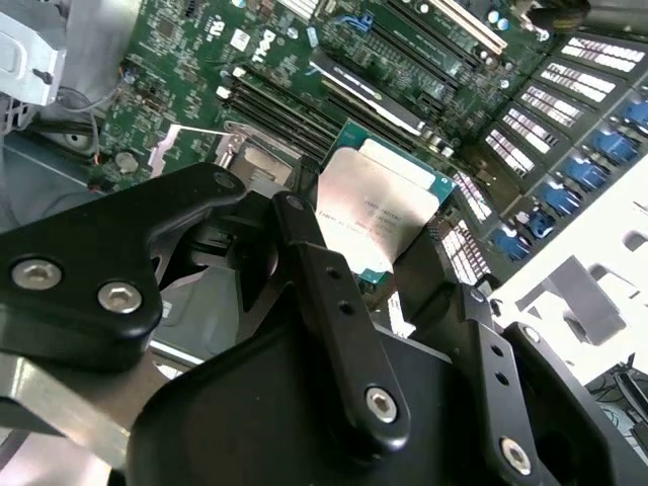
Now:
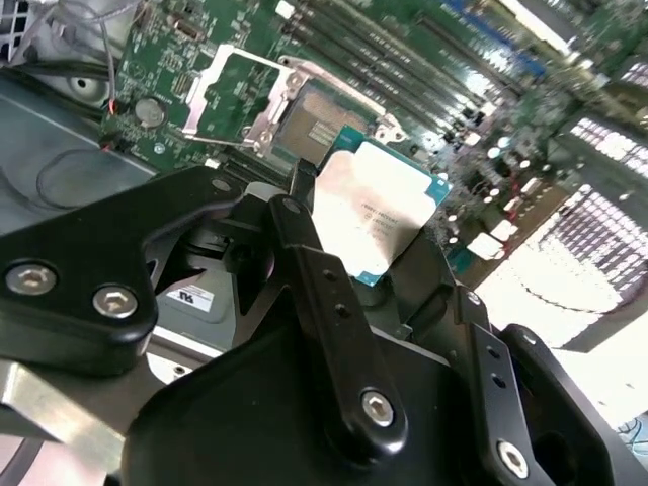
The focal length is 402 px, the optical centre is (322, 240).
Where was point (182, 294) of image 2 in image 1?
hidden
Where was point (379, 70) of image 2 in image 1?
[300, 132]
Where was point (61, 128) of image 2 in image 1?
[58, 173]
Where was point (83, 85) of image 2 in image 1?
[75, 139]
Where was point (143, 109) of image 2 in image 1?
[121, 159]
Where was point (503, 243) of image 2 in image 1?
hidden
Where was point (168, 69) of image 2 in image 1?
[140, 130]
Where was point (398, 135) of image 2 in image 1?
hidden
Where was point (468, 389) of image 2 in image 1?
on the gripper
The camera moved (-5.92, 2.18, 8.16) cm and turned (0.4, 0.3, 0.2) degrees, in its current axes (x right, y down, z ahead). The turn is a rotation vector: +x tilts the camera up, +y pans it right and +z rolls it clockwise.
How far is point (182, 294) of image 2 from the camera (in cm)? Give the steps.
In image 1: hidden, so can't triangulate
Estimated depth ≈ 23.4 cm
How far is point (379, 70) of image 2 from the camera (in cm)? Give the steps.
In image 1: (300, 132)
Lens distortion: small
Without the rotation = (300, 132) rotated by (-0.4, -0.3, -0.2) degrees = (298, 135)
Parallax in x = 298 - 379 = -81 px
Pixels from centre = 298 - 322 = -24 px
Depth = (focal length × move right - pixels from centre × move ahead) / parallax = (402 × (-5.92) - (-24) × 8.16) / (-81) = (-2379.84 - (-195.84)) / (-81) = -2184 / (-81) = 27.0 cm
